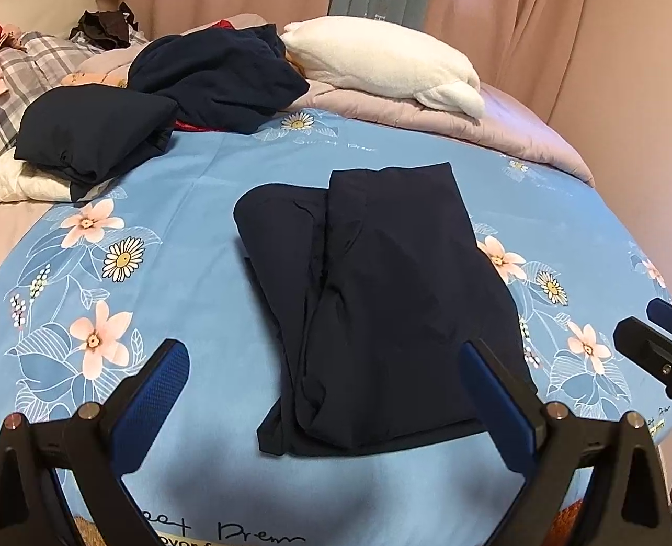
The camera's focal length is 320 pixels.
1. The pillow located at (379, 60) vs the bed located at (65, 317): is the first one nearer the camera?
no
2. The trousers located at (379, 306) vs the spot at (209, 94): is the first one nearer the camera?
yes
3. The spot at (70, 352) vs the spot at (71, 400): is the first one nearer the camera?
no
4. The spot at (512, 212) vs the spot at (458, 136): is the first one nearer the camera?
yes
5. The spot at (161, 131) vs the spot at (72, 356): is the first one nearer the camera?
no
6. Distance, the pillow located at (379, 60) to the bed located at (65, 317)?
I get 79.0 centimetres.
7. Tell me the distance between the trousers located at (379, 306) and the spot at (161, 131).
Approximately 47.4 centimetres.
